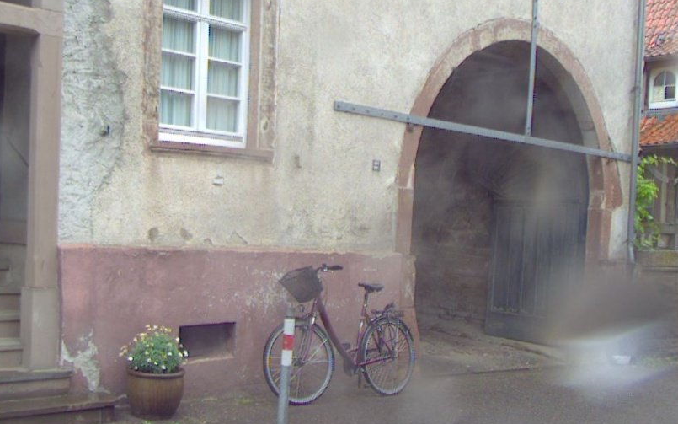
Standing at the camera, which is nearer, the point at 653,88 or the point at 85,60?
the point at 85,60

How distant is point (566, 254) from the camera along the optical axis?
11.6 m

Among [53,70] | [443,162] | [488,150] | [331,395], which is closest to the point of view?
[53,70]

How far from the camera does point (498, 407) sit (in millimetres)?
7503

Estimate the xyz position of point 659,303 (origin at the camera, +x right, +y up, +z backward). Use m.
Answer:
(4.42, -1.24, -12.16)

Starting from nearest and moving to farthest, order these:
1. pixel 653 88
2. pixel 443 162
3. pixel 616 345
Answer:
1. pixel 616 345
2. pixel 443 162
3. pixel 653 88

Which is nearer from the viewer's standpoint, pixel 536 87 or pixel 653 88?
pixel 536 87

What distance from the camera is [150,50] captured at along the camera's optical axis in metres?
6.58

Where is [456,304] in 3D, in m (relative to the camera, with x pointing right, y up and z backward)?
(1.76, -1.38, -12.99)

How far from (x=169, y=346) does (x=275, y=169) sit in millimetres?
2005

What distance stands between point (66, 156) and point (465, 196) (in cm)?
796

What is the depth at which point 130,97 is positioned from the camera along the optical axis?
21.1ft

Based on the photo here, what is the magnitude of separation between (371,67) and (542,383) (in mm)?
3583

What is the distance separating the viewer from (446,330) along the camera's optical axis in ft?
40.3

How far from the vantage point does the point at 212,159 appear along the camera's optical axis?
7.04 m

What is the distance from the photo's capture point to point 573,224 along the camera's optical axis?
11.6 meters

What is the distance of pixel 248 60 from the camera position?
7419 millimetres

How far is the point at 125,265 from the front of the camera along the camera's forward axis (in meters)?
6.35

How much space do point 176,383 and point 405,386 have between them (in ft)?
7.62

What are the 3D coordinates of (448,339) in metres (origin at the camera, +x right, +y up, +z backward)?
(1.44, -1.65, -11.31)

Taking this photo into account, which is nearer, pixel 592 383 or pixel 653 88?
pixel 592 383

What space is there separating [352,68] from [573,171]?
459 cm

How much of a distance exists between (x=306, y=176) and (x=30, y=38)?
279 centimetres
